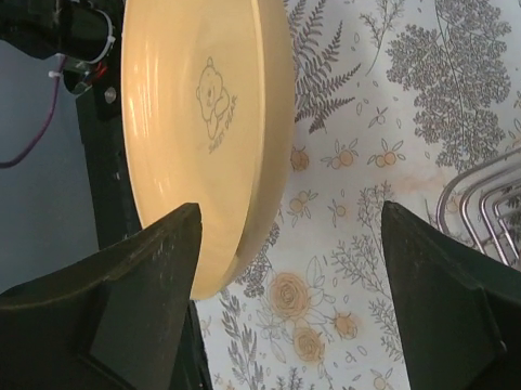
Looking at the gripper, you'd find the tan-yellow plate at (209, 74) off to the left in this shot.
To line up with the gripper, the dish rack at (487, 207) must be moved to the left in this image.
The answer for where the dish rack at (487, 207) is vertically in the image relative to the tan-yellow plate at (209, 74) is down.
